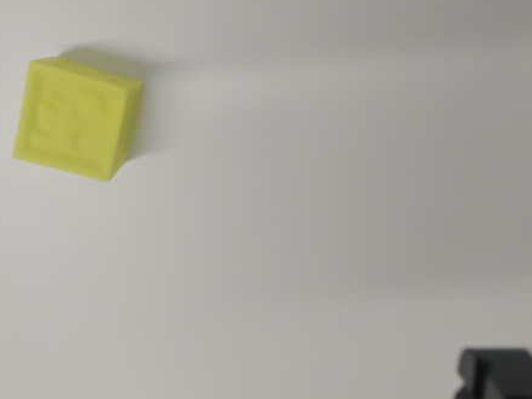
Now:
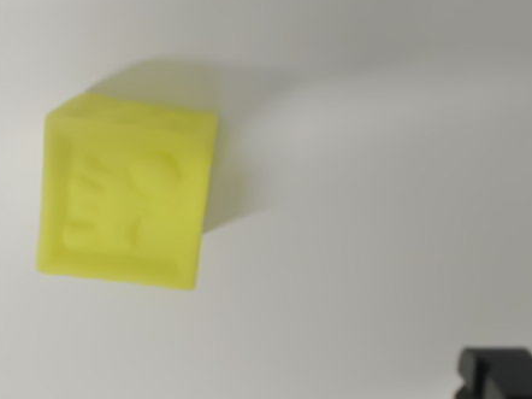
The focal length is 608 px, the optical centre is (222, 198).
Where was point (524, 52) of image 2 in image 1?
[341, 66]
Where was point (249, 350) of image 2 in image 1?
[151, 246]
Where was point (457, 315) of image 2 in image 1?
[291, 237]
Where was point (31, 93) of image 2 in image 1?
[24, 52]
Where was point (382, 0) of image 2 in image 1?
[254, 21]
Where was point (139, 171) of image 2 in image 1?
[82, 103]
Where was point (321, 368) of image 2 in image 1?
[198, 265]
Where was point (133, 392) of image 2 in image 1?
[68, 267]
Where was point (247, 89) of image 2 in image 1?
[164, 67]
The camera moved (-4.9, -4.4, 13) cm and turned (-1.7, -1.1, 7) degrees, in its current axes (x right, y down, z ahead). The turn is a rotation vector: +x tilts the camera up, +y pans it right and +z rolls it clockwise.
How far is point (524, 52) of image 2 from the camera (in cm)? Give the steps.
Match in image 1: (341, 66)
Lens distortion: small
Without the rotation = (341, 66) rotated by (1.7, 1.1, -7) degrees = (336, 32)
Parallax in x = 336 - 524 = -188 px
Pixels from centre = 336 - 222 = 114 px
Depth = (focal length * move right - pixels from centre * move ahead) / parallax = (608 * (-4.9) - 114 * 13) / (-188) = (-2979.2 - 1482) / (-188) = -4461.2 / (-188) = 23.7 cm
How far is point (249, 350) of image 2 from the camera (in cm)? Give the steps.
Match in image 1: (151, 246)
Lens distortion: small
Without the rotation = (151, 246) rotated by (1.7, 1.1, -7) degrees = (168, 235)
Parallax in y = 235 - 350 = -115 px
Pixels from centre = 235 - 198 = 37 px
Depth = (focal length * move down - pixels from centre * move ahead) / parallax = (608 * (-4.4) - 37 * 13) / (-115) = (-2675.2 - 481) / (-115) = -3156.2 / (-115) = 27.4 cm
